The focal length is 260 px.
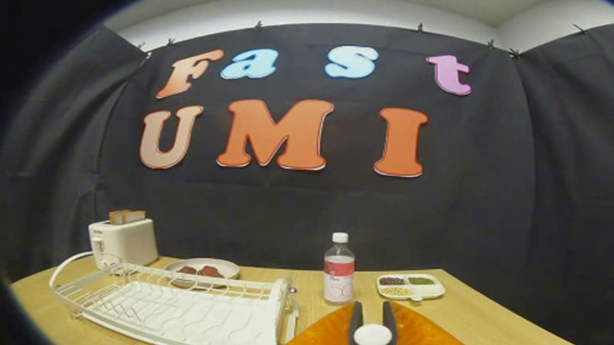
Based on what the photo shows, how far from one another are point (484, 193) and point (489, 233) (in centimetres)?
15.8

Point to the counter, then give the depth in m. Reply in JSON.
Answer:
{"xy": [487, 316], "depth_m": 0.372}

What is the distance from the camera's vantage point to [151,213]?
871 millimetres

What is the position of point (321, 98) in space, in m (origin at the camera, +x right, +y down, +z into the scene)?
(0.039, -0.284, 0.860)

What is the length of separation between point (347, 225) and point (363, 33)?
2.732 ft

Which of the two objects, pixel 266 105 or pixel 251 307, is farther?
pixel 266 105

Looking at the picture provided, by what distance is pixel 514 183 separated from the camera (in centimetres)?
70.0

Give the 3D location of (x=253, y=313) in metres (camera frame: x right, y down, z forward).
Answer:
(-0.115, 0.294, 0.425)

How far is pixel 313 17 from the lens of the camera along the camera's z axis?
0.954 meters

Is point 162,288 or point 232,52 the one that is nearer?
point 162,288

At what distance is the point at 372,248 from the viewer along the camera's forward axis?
76.9cm

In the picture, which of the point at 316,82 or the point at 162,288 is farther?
the point at 316,82

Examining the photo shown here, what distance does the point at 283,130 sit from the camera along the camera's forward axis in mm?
856

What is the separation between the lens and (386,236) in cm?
77.0

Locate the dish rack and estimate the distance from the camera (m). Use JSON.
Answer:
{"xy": [180, 307], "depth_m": 0.419}

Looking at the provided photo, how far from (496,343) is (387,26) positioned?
1.201 meters

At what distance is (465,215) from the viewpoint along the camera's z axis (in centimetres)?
73.8

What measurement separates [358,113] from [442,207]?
44.6 centimetres

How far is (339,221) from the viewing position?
0.793 metres
